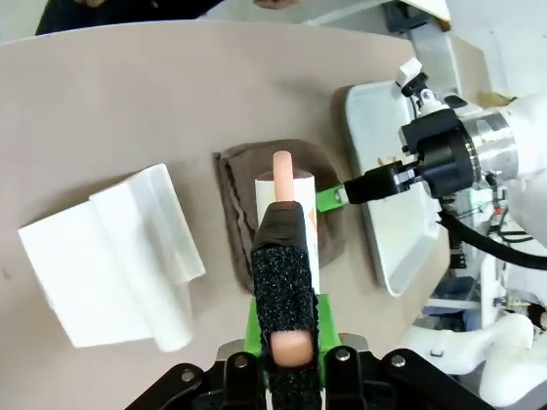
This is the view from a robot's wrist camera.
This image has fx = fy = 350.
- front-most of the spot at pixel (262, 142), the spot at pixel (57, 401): the spot at pixel (57, 401)
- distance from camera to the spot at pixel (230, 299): 353 mm
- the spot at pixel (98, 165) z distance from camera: 264 mm
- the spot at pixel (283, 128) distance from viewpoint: 427 mm
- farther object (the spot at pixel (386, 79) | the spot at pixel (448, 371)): the spot at pixel (448, 371)
